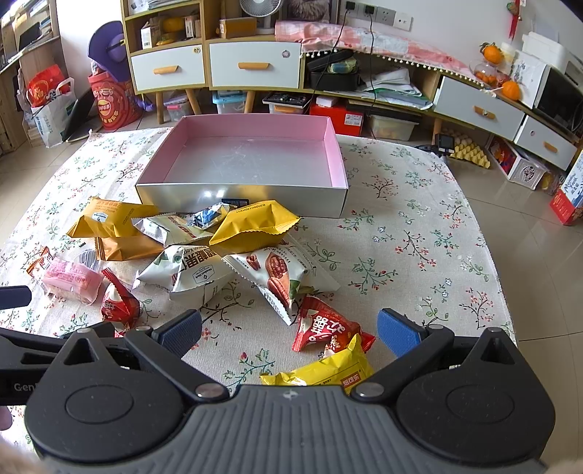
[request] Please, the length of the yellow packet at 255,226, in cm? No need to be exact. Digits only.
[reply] 7
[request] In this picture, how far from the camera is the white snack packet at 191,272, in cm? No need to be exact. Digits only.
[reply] 22
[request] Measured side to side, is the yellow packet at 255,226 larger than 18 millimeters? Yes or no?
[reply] yes
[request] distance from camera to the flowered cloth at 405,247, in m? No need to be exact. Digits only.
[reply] 0.30
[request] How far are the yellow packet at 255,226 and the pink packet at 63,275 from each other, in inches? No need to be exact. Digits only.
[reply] 9
